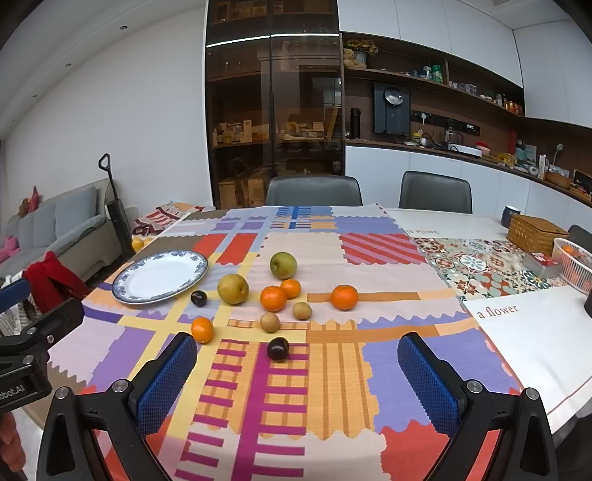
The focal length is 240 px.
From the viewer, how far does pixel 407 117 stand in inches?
58.05

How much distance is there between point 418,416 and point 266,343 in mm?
210

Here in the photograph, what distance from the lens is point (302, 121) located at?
5.004 ft

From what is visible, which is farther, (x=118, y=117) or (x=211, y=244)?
(x=118, y=117)

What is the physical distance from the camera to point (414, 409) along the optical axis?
0.625ft

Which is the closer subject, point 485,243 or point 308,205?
point 485,243

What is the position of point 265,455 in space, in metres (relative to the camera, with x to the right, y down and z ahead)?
(-0.029, 0.195, 0.158)

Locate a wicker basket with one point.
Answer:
(537, 234)

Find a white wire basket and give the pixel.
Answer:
[579, 262]

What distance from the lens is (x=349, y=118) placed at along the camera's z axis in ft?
4.895

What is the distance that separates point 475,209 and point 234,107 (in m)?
1.785

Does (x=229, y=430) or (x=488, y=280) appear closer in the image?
(x=229, y=430)

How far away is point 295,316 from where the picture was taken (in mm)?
338

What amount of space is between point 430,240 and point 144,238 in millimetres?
1526

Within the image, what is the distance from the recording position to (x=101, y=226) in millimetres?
1654

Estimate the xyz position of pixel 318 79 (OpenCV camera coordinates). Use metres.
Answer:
(0.148, -1.079, 1.370)

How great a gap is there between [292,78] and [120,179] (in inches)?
67.44

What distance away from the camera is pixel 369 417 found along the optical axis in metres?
0.191

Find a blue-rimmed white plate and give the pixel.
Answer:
[161, 276]

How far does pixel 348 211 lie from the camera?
2.741 ft
